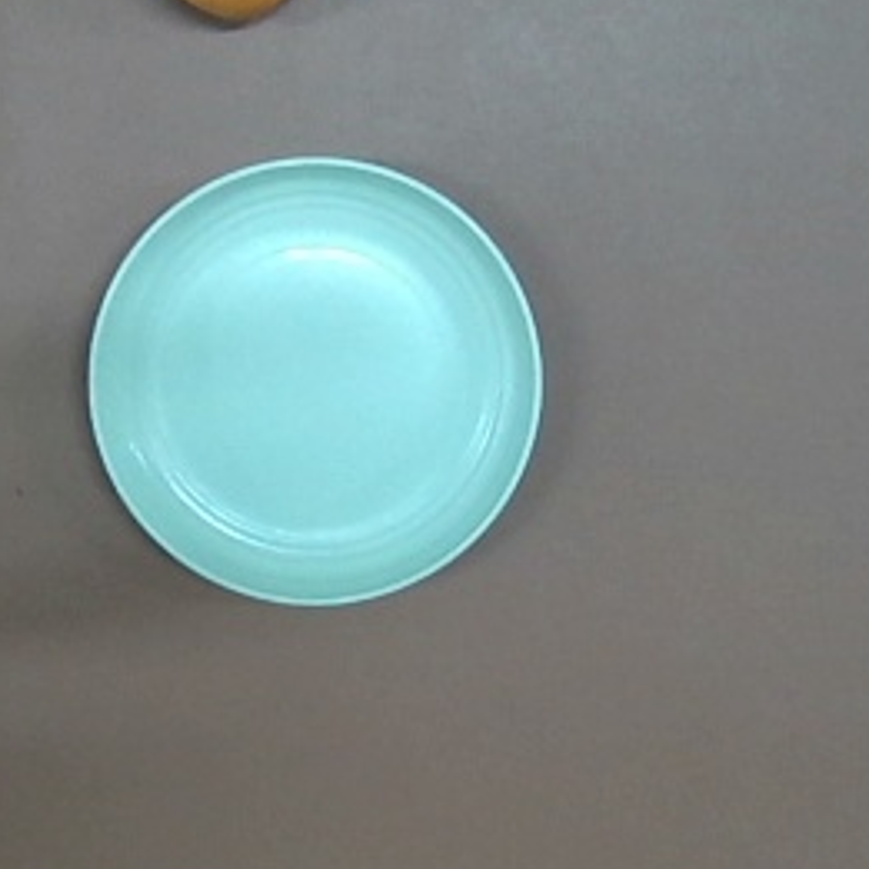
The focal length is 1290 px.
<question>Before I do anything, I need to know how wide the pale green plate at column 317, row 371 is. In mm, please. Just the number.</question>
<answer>194</answer>
